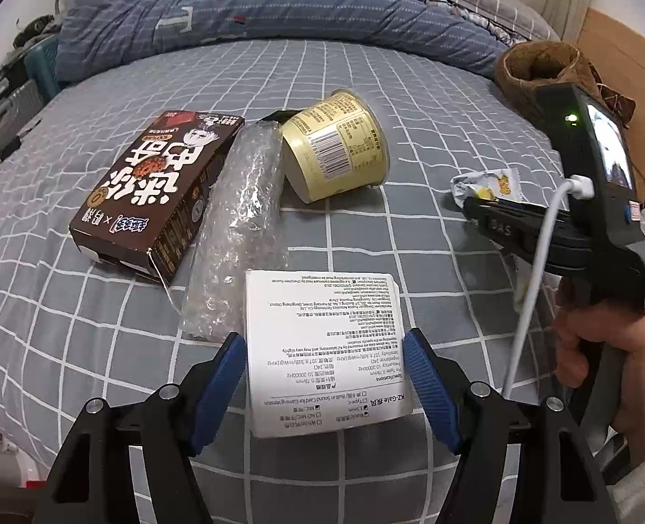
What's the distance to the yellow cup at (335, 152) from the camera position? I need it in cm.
17.5
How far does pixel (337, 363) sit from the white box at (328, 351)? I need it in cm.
0.6
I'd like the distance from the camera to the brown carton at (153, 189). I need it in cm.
16.4
